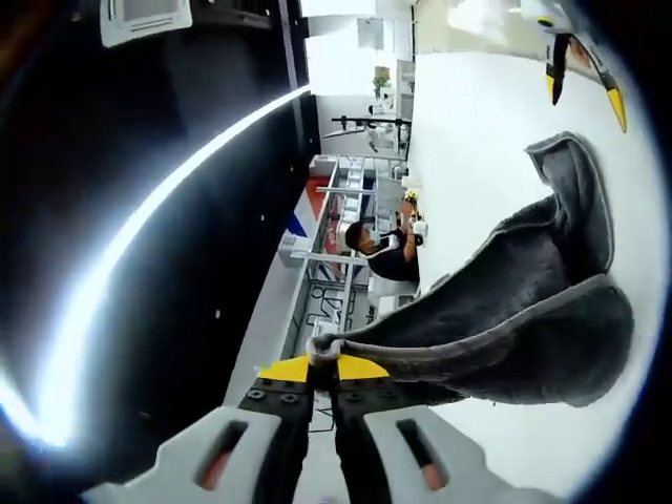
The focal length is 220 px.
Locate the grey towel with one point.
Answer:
(534, 315)

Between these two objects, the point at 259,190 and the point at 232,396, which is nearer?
the point at 232,396

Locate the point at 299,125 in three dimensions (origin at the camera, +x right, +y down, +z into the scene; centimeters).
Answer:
(-70.7, -304.3, 456.4)

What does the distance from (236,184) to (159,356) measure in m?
2.358

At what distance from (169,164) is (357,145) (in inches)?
194.34

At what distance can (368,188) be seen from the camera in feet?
14.838

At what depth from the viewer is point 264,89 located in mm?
3063

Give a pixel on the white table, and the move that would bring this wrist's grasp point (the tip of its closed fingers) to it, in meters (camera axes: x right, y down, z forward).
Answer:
(473,147), offset (0.484, -0.409, 0.439)

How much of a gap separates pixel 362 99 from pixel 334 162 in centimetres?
206.2

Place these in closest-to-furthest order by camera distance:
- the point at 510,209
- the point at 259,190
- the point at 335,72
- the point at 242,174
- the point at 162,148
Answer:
1. the point at 510,209
2. the point at 162,148
3. the point at 242,174
4. the point at 259,190
5. the point at 335,72

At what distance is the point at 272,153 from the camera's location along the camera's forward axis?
3581 millimetres

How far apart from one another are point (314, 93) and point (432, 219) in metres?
5.755

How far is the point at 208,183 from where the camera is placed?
2.247m

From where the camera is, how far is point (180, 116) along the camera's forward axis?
1650 millimetres

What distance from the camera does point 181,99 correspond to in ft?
5.163

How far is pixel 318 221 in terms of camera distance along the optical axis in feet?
10.969

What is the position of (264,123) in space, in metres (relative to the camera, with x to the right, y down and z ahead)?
(-1.136, -2.266, 3.227)

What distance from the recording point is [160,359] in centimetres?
148.4

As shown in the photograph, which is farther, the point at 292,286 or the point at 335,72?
the point at 335,72
